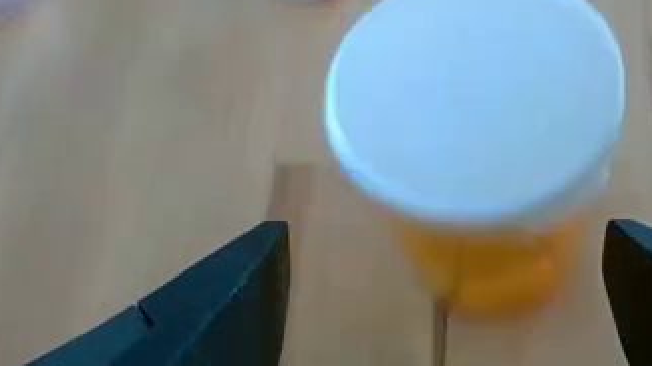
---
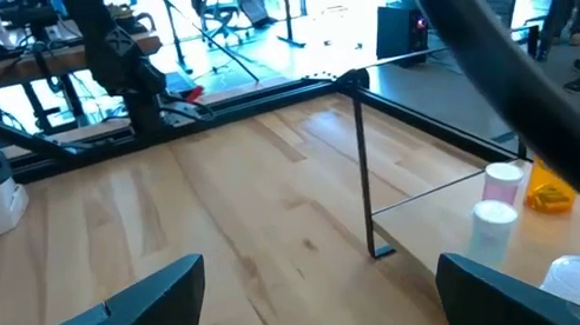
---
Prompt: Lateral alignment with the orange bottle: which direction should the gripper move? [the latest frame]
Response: Right.

